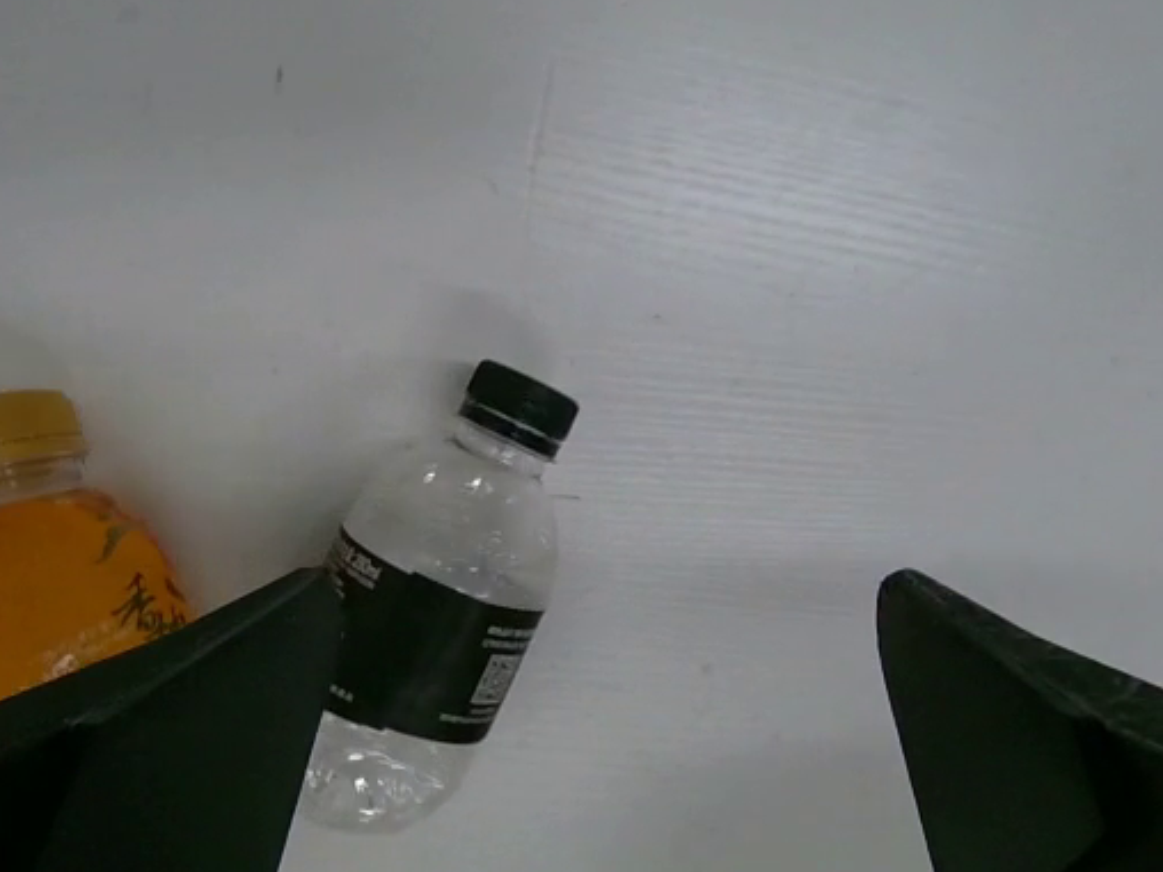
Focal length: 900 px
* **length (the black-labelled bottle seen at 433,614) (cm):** 14
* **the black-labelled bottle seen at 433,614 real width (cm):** 6
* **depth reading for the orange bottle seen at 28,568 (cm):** 22
